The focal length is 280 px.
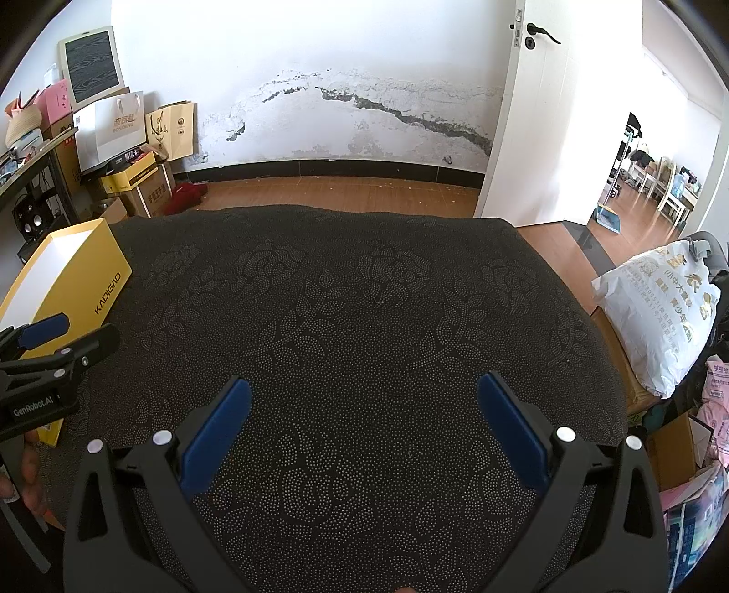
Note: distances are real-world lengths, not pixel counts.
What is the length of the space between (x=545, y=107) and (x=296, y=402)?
4.168 ft

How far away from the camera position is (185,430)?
64 millimetres

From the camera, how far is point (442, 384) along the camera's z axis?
0.813ft

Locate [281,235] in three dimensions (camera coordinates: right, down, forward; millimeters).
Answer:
(-123, -93, 389)

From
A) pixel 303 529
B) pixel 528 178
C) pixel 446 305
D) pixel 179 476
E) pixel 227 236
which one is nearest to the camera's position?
pixel 179 476

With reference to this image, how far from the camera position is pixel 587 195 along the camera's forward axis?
1.216m

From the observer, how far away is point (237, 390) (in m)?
0.092

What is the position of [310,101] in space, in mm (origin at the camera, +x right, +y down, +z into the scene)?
(-292, -1032, 1177)

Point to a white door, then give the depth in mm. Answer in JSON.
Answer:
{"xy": [538, 109], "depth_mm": 747}

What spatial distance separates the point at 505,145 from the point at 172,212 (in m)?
1.669

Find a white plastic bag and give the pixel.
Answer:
[660,314]

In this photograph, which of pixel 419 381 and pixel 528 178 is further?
pixel 528 178

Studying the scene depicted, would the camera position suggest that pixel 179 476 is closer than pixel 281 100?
Yes

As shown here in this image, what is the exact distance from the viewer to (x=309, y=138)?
1339 millimetres

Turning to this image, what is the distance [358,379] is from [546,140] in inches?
49.38

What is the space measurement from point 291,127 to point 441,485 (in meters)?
1.619

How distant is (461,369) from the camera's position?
25.8cm

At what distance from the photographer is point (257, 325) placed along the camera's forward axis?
11.16 inches

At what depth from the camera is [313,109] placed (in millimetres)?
1214
